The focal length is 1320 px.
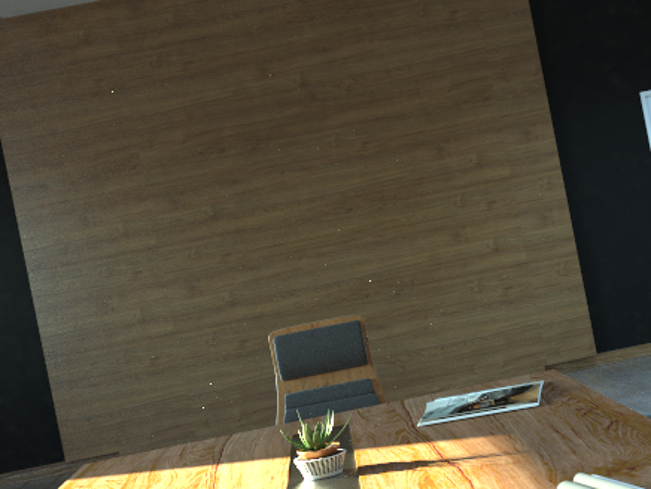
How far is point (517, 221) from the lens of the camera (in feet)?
35.4

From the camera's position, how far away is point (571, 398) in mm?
4119

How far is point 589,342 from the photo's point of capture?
35.4 feet

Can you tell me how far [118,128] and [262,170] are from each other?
1.21 metres

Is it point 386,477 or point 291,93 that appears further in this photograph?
point 291,93

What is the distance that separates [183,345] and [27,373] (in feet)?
4.28

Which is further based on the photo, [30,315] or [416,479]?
[30,315]

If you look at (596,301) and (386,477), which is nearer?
(386,477)

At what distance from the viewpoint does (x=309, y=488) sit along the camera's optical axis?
3.51 meters

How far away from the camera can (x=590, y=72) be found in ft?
35.8

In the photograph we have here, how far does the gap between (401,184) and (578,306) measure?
5.82ft

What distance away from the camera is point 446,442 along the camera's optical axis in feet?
12.4

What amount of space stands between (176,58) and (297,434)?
6.66m

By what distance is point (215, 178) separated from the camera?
424 inches

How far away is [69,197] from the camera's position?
10773mm

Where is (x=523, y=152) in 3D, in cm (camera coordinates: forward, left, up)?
(1080, -163, 75)

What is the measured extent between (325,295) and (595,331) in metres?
2.27

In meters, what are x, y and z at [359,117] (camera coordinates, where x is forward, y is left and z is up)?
(10.79, -0.28, 1.04)

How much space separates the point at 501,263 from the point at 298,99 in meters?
2.13

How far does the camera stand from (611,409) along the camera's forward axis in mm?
3773

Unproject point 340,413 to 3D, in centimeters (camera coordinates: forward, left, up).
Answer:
(489, -6, -63)
